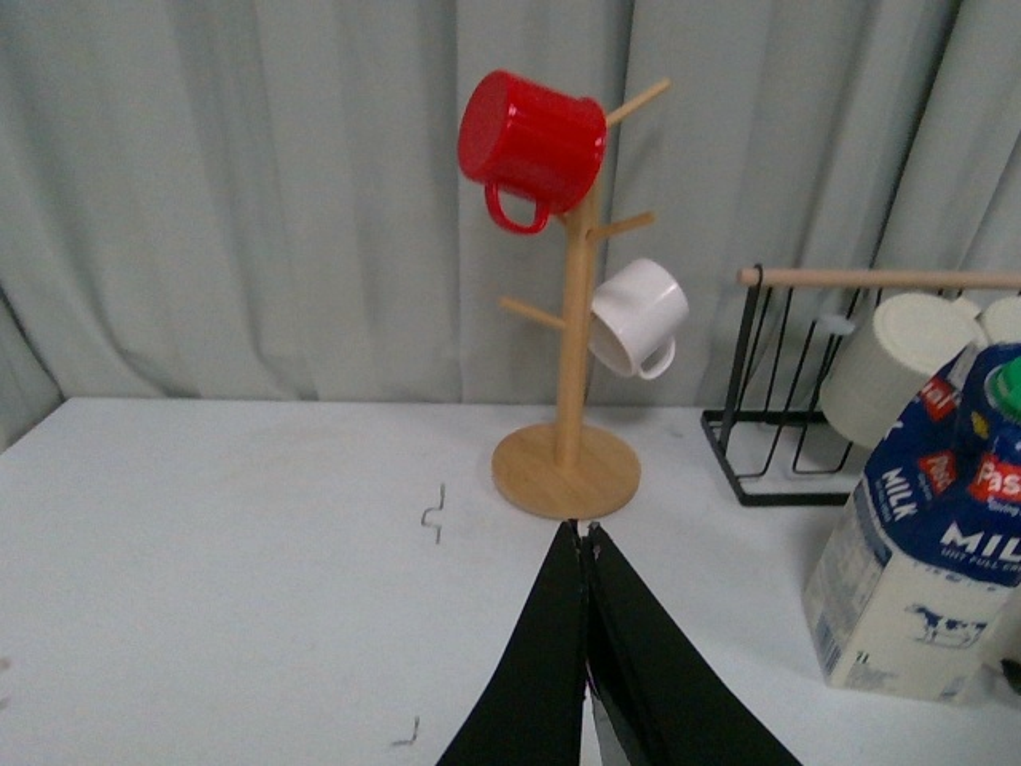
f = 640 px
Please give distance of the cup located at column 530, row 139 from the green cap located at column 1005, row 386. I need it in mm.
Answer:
About 268 mm.
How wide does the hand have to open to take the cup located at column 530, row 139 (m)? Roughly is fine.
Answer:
About 0.09 m.
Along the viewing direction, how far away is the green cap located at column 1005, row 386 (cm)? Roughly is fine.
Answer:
About 28 cm.
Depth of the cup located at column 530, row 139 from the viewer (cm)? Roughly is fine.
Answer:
About 37 cm.
